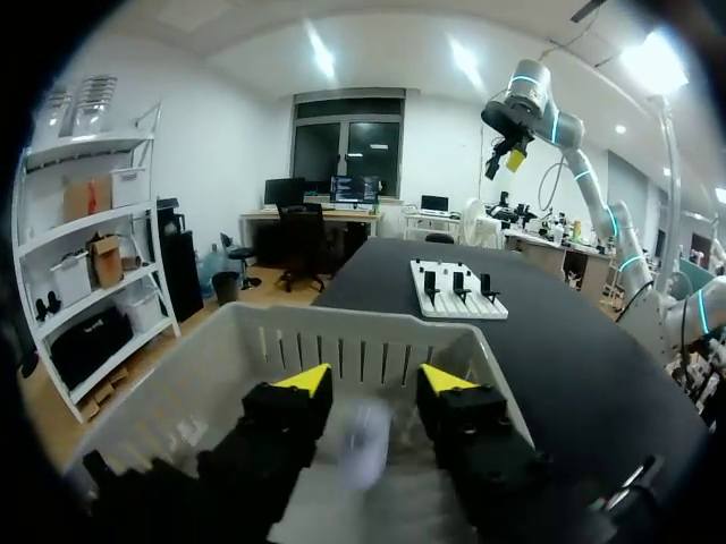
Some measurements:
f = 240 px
More than 6 metres between the camera and the point at (407,201)?
=> no
Estimate depth: the point at (318,78).
=> approx. 2.17 metres
How far into the scene is the point at (475,98), counting from the camera?
=> approx. 2.35 metres
